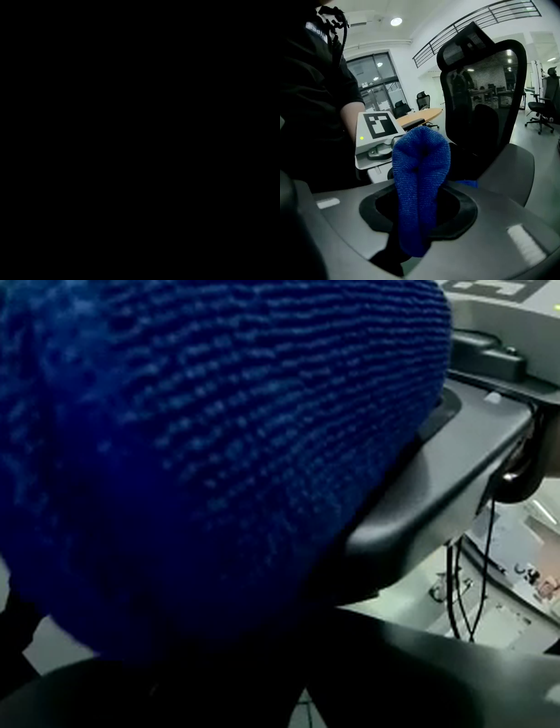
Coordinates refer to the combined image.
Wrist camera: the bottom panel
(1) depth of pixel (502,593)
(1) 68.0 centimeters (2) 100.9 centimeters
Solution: 2
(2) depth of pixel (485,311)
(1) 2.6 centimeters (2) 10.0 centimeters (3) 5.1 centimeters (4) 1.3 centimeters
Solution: 2
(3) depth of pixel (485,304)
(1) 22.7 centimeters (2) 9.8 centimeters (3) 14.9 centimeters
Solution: 2
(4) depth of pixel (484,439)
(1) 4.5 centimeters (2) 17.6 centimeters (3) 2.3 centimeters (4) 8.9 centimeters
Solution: 4
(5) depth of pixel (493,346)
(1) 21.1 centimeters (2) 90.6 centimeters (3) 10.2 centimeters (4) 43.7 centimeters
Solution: 3
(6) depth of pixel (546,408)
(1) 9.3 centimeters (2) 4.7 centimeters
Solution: 1
